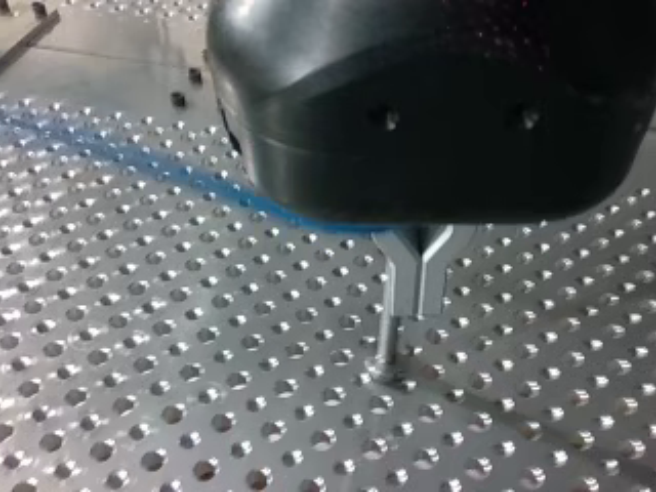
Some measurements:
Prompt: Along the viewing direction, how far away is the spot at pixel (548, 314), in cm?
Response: 28.7 cm

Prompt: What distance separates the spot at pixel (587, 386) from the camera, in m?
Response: 0.258 m

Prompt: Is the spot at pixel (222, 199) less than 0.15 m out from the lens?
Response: no

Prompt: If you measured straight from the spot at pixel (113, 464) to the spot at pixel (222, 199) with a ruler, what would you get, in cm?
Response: 15.3 cm

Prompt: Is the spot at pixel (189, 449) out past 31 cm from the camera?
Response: no

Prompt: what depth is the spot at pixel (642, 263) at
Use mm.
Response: 311 mm

